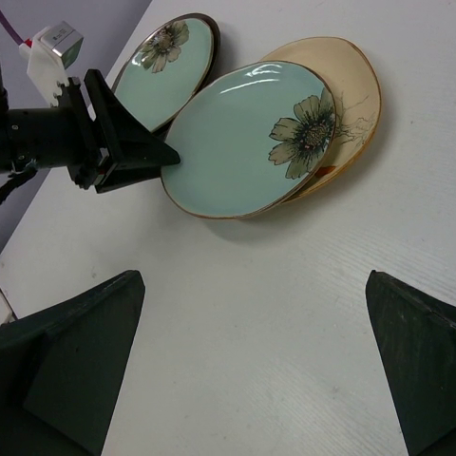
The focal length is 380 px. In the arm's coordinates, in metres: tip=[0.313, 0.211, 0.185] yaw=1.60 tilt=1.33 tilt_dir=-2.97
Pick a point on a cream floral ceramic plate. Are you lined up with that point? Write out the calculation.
Cream floral ceramic plate: at (332, 57)
Where the gripper would land if lowered straight down: (374, 337)
Gap right in the image ≈ 0.002 m
Gap up in the image ≈ 0.280 m
Image right, in the arm's axes = (cos(yaw), sin(yaw)) = (cos(1.60), sin(1.60)) = (-0.029, 1.000)
Image up, in the arm's axes = (-sin(yaw), cos(yaw)) = (-1.000, -0.029)
Move = gap right * image right + gap up * image up = 0.002 * (-0.029, 1.000) + 0.280 * (-1.000, -0.029) = (-0.280, -0.006) m
Target = tip + move = (0.313, 0.211) + (-0.280, -0.006) = (0.033, 0.205) m
Distance to move = sqrt((-0.280)^2 + (-0.006)^2) = 0.280 m
Lined up (within 0.02 m)? 0.280 >= 0.02, so no
